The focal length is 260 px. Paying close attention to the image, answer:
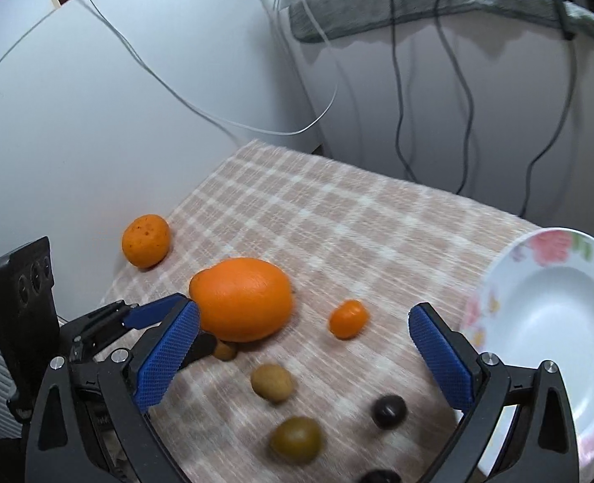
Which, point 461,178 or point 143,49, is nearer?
point 143,49

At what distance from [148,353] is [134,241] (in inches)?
10.08

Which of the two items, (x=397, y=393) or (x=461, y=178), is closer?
(x=397, y=393)

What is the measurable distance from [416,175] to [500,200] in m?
0.171

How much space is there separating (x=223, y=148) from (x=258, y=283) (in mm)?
307

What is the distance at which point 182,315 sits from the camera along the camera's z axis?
94 millimetres

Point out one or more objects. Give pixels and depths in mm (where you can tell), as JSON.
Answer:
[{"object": "floral white plate", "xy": [549, 241]}, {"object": "tiny orange fruit", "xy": [349, 319], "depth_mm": 162}, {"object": "spotted orange", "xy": [147, 240], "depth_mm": 276}]

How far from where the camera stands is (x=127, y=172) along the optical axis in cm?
29.6

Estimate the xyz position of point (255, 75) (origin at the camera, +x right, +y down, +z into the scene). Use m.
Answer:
(-0.075, -0.288, 0.374)

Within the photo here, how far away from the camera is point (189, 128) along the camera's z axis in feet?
1.112

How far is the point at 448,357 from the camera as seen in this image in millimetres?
71

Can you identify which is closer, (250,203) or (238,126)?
(250,203)

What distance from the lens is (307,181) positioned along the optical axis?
0.936ft

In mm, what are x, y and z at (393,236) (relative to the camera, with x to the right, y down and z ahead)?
(82, -4, 206)

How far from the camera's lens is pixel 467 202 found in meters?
0.194

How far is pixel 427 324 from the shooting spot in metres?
0.089

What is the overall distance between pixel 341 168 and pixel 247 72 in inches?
10.23

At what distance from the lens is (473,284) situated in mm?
154
